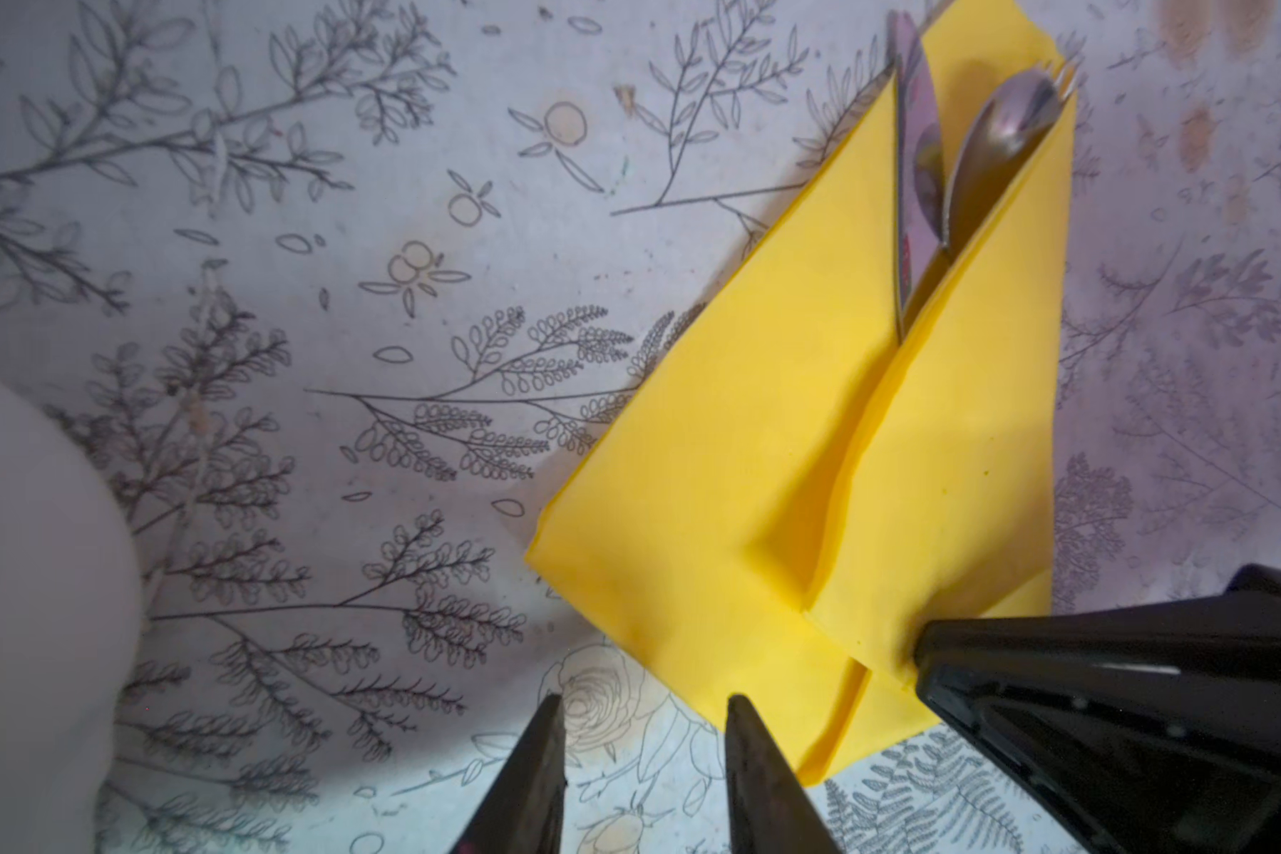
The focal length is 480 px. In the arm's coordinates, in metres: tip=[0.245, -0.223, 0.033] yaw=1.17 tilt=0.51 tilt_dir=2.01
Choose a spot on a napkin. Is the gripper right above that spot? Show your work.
Napkin: at (723, 480)
Going straight down, the gripper lands at: (607, 658)
Gap right in the picture ≈ 0.029 m
Gap up in the picture ≈ 0.040 m
Picture right, in the arm's axes = (cos(yaw), sin(yaw)) = (cos(1.17), sin(1.17)) = (0.390, 0.921)
Picture up, in the arm's axes = (-sin(yaw), cos(yaw)) = (-0.921, 0.390)
Move = gap right × picture right + gap up × picture up = 0.029 × (0.390, 0.921) + 0.040 × (-0.921, 0.390) = (-0.026, 0.042) m
Target = tip + move = (0.245, -0.223) + (-0.026, 0.042) = (0.219, -0.181) m
Length of the move = √((-0.026)² + 0.042²) = 0.049 m
Lined up (within 0.02 m)? 0.049 ≥ 0.02, so no
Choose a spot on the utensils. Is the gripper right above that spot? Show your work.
Utensils: at (998, 140)
Going straight down, the gripper lands at: (607, 658)
Gap right in the picture ≈ 0.103 m
Gap up in the picture ≈ 0.122 m
Picture right, in the arm's axes = (cos(yaw), sin(yaw)) = (cos(1.17), sin(1.17)) = (0.390, 0.921)
Picture up, in the arm's axes = (-sin(yaw), cos(yaw)) = (-0.921, 0.390)
Move = gap right × picture right + gap up × picture up = 0.103 × (0.390, 0.921) + 0.122 × (-0.921, 0.390) = (-0.072, 0.142) m
Target = tip + move = (0.245, -0.223) + (-0.072, 0.142) = (0.173, -0.081) m
Length of the move = √((-0.072)² + 0.142²) = 0.159 m
Lined up (within 0.02 m)? 0.159 ≥ 0.02, so no
